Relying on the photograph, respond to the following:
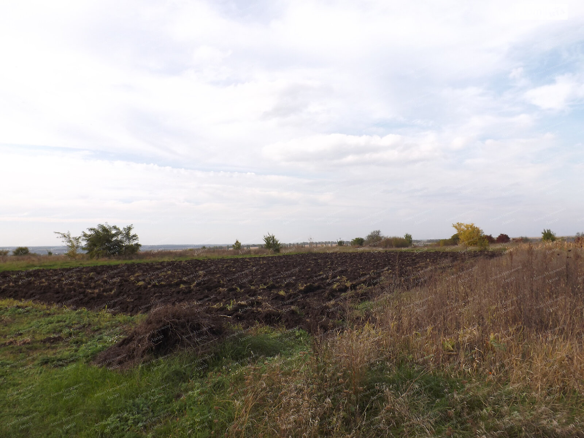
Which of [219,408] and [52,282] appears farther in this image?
[52,282]

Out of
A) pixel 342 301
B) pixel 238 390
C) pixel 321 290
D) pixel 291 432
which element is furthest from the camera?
pixel 321 290

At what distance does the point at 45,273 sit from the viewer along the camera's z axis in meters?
17.9

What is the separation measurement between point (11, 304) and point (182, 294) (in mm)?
5059

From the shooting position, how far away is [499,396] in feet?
11.7

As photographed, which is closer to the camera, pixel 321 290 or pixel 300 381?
pixel 300 381

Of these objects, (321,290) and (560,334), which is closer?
(560,334)

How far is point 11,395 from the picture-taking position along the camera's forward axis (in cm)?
449

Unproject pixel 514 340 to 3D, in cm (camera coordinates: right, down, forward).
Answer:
(302, 165, 448)

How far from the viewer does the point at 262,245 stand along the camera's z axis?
39.6m

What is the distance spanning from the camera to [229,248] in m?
39.7

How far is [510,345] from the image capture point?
4488mm

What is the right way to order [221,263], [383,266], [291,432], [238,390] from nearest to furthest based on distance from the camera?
1. [291,432]
2. [238,390]
3. [383,266]
4. [221,263]

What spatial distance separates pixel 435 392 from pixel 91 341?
6.11 metres

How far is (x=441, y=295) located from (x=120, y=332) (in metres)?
6.60

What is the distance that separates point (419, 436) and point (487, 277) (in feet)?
20.4

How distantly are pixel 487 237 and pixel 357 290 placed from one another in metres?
35.9

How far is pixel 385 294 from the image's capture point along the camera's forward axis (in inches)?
282

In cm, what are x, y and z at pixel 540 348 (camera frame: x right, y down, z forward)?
(312, 163, 415)

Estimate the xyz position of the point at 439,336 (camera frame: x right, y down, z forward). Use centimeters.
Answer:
(211, 167, 471)

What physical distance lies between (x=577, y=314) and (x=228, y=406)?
18.3ft

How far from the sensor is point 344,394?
3586mm

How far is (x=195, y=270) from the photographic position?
60.0 feet
